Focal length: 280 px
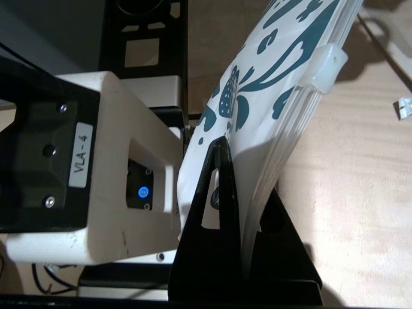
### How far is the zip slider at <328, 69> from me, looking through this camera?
2.7 in

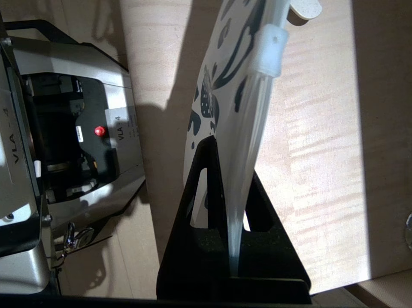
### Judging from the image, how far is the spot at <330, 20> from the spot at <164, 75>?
6.3 in

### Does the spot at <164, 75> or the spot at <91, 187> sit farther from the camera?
the spot at <91, 187>

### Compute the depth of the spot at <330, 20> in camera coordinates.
10.0 in

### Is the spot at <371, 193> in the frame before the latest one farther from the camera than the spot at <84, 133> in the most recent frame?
no

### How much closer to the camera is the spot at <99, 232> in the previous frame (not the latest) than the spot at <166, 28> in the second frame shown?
1.8 in

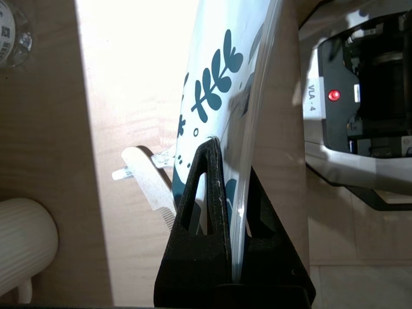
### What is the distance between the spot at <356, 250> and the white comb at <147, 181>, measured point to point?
35.6 in

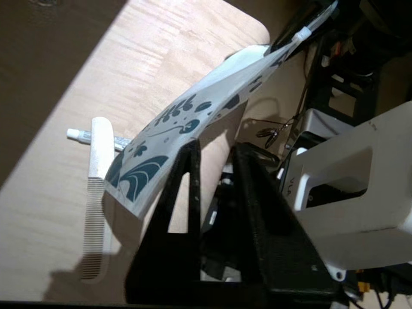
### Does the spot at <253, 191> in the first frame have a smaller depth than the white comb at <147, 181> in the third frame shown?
yes

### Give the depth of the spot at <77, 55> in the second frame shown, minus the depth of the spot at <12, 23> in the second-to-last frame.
15.4 in

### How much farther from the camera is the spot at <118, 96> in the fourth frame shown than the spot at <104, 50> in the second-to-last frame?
1.8 in

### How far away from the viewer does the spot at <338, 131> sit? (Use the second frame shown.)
10.5 in

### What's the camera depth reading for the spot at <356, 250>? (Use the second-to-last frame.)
36.6 in

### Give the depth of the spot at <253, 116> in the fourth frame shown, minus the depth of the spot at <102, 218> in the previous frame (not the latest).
37.8 in

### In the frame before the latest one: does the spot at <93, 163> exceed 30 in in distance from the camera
no

